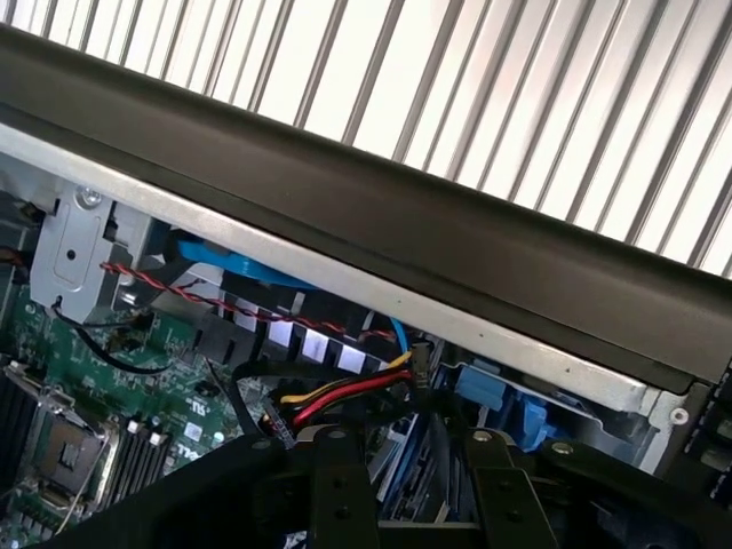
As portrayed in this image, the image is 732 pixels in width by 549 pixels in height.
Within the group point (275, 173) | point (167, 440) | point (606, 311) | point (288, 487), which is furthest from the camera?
point (167, 440)

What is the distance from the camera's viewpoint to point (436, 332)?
0.481 ft

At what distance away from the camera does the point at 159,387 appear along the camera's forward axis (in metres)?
0.35

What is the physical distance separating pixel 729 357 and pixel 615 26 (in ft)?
0.83

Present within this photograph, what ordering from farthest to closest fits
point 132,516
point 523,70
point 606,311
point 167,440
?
point 167,440, point 523,70, point 606,311, point 132,516

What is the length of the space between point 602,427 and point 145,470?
1.112 feet

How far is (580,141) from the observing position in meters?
0.30

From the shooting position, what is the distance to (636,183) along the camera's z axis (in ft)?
0.95

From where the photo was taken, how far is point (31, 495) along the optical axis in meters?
0.38

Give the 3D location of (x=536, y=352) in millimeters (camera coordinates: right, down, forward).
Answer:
(54, 23, 140)

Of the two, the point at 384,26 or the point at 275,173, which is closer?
the point at 275,173

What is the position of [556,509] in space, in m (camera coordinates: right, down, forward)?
(0.042, 0.051, 0.098)

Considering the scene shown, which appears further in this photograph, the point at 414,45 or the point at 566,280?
the point at 414,45

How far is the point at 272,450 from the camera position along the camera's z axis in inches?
3.80

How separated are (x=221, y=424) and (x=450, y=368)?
236 mm

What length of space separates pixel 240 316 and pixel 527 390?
15.3 cm

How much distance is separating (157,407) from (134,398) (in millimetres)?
22

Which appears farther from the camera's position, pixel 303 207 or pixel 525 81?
pixel 525 81

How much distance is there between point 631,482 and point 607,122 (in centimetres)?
27.0

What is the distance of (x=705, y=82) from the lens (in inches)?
11.01

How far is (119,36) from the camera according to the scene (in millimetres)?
357

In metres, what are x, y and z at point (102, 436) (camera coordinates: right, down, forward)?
(-0.211, 0.126, 0.357)

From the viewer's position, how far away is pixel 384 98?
322 millimetres
